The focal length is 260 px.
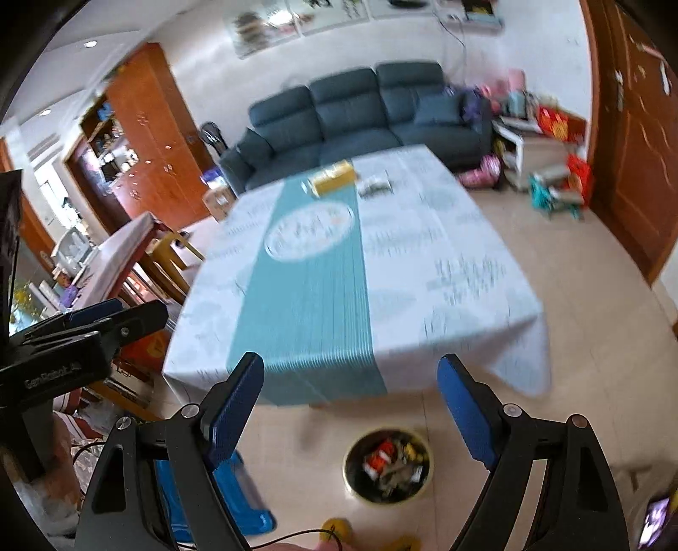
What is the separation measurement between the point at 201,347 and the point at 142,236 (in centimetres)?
109.3

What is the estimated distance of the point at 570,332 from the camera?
820 millimetres

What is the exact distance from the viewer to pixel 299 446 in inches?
33.07

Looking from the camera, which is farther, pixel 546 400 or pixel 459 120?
pixel 459 120

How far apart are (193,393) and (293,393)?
0.716 ft

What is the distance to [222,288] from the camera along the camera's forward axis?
0.494 metres

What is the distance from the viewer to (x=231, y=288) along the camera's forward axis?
1.591 feet

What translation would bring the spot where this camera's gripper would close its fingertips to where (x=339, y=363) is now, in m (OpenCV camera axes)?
(-0.018, 0.065, 0.223)

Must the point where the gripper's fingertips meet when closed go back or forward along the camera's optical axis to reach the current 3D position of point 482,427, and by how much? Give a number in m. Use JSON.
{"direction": "back", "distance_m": 0.055}

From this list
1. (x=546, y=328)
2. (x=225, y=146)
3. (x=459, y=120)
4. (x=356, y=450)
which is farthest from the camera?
(x=225, y=146)

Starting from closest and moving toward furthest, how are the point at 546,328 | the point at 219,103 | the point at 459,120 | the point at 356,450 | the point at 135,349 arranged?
the point at 546,328
the point at 356,450
the point at 135,349
the point at 459,120
the point at 219,103

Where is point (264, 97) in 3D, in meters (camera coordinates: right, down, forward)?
(-0.839, -1.857, 1.880)

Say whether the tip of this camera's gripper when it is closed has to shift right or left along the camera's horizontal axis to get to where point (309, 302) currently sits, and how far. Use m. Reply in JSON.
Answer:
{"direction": "left", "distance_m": 0.067}

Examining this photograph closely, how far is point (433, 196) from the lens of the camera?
51.9 centimetres

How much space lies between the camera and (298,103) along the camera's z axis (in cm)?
178.6

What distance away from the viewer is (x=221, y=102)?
1851 mm

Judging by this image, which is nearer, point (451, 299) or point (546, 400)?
point (451, 299)

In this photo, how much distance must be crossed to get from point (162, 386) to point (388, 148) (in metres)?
2.095

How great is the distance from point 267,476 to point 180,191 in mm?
2763

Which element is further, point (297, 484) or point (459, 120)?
point (459, 120)

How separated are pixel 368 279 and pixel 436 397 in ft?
2.175

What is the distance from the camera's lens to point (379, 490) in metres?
0.595

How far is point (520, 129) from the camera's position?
129.5 cm

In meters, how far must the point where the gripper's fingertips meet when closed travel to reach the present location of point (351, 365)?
0.240

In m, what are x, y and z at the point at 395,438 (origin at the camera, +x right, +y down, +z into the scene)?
(0.138, 0.459, 0.710)

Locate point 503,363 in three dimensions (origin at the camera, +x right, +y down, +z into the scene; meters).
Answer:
(0.270, 0.128, 0.394)

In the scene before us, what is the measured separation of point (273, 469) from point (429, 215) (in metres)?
0.992
